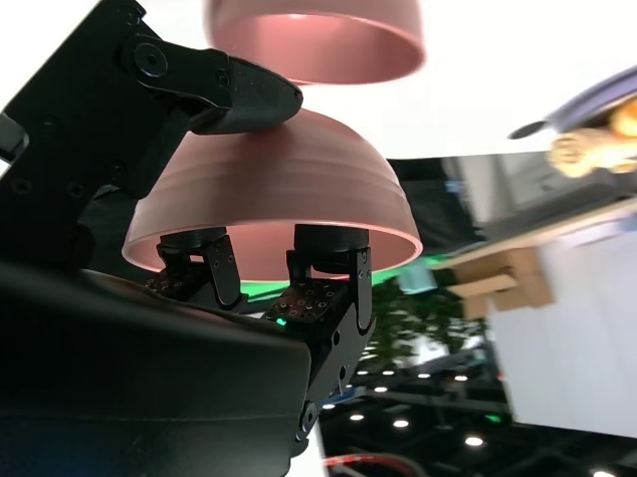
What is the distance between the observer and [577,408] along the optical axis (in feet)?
6.30

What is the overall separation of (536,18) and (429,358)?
362.0cm

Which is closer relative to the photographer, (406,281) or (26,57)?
(26,57)

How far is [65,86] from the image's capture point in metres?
0.07

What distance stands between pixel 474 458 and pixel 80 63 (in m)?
3.96

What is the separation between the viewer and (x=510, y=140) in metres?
0.67

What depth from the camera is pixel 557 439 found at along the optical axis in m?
2.84

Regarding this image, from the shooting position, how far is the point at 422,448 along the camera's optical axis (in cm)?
359.6

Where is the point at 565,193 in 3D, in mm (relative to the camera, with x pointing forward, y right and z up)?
(1754, 1106, 203)

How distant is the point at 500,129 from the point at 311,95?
0.36 m

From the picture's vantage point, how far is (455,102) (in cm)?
48.6

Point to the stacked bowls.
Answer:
[313, 38]

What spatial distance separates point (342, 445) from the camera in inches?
148.71

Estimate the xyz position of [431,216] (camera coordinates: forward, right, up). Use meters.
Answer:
(1.105, 0.315, 0.062)

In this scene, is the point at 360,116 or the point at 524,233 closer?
the point at 360,116

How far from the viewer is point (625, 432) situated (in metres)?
1.79

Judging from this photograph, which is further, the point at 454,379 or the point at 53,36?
the point at 454,379

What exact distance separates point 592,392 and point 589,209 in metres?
0.90
